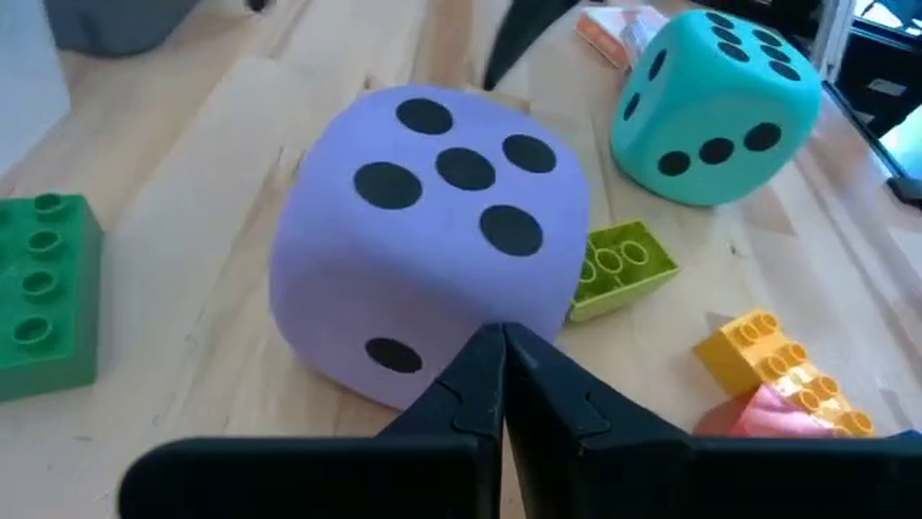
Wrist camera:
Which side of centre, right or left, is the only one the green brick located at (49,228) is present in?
Left
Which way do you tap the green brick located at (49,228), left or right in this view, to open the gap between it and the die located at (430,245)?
Left
